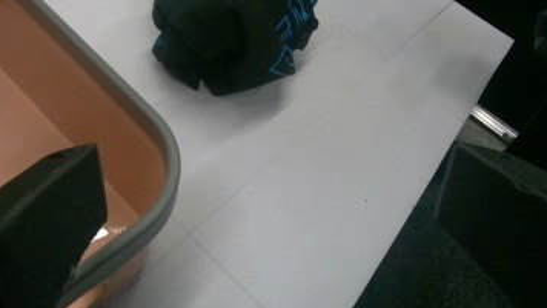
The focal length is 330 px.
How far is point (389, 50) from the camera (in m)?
0.39
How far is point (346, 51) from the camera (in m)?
0.36
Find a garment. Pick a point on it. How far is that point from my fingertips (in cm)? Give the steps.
Where the fingertips would meet: at (265, 170), depth ≈ 10.8 cm
Garment: at (232, 39), depth ≈ 22.3 cm
Ahead = object depth − fingertip depth = 22.3 − 10.8 = 11.5 cm
Right of the fingertips ≈ -1.7 cm
Down from the fingertips ≈ -9.3 cm
Total distance = √(ahead² + right² + down²) = √(11.5² + (-1.7)² + (-9.3)²) = 14.9 cm
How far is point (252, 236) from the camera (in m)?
0.22
